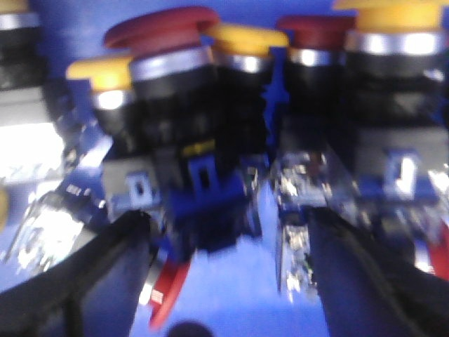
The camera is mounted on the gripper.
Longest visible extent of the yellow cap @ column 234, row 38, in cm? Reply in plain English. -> At full length, the yellow cap @ column 234, row 38 measures close to 3.0 centimetres.
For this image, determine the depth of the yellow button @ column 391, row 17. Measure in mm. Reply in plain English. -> The distance between the lens and the yellow button @ column 391, row 17 is 104 millimetres.
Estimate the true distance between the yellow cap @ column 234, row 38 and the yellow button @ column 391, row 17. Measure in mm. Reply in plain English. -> The distance separating the yellow cap @ column 234, row 38 and the yellow button @ column 391, row 17 is roughly 52 millimetres.
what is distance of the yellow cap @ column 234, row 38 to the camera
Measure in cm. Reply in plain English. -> Relative to the camera, the yellow cap @ column 234, row 38 sits at a depth of 12.8 centimetres.
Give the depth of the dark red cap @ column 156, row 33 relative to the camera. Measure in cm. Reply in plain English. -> The range from the camera to the dark red cap @ column 156, row 33 is 10.4 centimetres.
